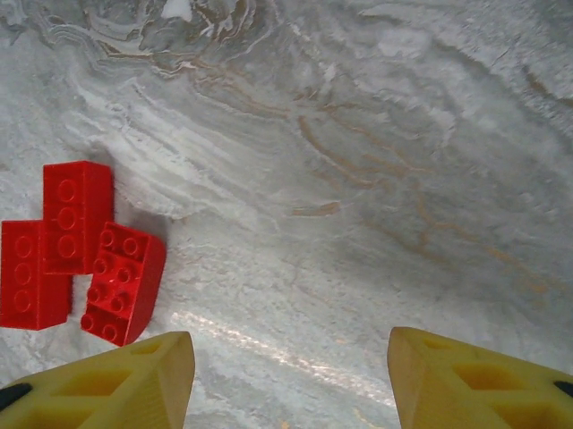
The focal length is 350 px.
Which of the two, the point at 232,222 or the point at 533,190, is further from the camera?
the point at 232,222

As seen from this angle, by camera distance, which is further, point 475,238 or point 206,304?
point 206,304

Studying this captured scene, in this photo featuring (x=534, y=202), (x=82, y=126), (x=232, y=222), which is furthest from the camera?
(x=82, y=126)

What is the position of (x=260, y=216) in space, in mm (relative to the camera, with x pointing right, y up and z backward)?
(-15, -1, -187)

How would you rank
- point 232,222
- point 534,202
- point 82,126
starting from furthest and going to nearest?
1. point 82,126
2. point 232,222
3. point 534,202

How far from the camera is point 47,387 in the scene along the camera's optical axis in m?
0.06

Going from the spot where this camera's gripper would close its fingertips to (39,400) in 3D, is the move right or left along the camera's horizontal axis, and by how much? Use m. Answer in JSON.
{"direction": "left", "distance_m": 0.043}

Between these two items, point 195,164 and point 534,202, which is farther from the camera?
point 195,164

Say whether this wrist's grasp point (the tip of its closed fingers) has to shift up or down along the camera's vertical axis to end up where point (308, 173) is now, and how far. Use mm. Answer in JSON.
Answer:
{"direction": "up", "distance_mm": 57}

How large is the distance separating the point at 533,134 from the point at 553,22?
0.162ft

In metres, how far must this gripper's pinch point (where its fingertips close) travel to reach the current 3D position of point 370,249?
0.09

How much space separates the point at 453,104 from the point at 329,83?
0.198 feet

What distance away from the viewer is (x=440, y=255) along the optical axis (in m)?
0.16

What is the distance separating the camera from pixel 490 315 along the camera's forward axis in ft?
0.51

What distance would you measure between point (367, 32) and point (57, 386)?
7.31 inches

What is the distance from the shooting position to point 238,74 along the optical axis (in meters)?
0.19

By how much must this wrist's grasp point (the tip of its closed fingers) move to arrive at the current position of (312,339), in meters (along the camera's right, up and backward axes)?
(0.011, -0.028, -0.083)

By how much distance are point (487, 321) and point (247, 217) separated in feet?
0.41

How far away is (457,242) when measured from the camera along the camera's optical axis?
16.0cm

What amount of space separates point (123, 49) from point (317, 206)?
15.9cm

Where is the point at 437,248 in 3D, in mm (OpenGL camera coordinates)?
(70, -16, -162)

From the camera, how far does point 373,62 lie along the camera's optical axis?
173 millimetres

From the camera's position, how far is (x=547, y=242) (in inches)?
5.88

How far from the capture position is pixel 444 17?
16.5 centimetres

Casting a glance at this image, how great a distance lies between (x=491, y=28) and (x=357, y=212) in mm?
104

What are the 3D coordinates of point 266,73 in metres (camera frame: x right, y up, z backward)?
(-0.012, 0.077, -0.189)

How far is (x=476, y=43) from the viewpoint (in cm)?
16.0
